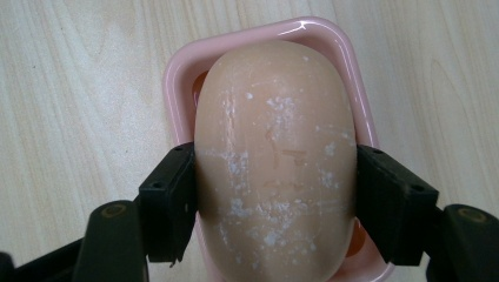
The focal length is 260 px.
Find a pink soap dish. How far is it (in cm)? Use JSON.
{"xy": [312, 32], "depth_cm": 11.0}
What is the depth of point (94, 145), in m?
0.137
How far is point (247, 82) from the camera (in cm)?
7.3
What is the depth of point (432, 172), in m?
0.145
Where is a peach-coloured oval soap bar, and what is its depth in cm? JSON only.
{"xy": [275, 159], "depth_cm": 7.0}
